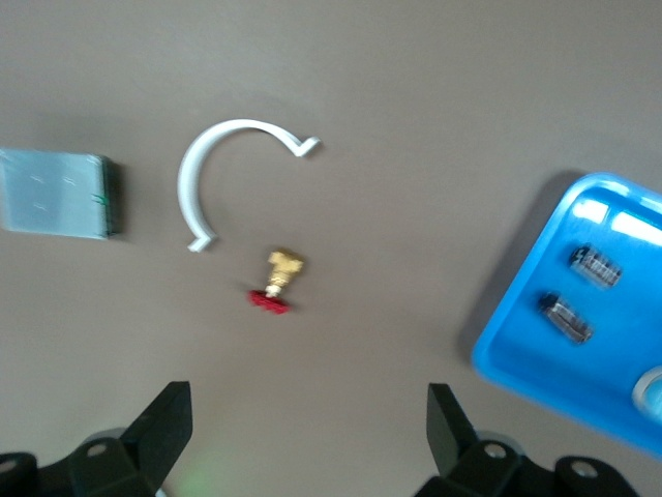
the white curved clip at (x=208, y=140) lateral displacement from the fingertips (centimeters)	left by 13.4
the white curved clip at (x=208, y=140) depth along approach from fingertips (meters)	0.308
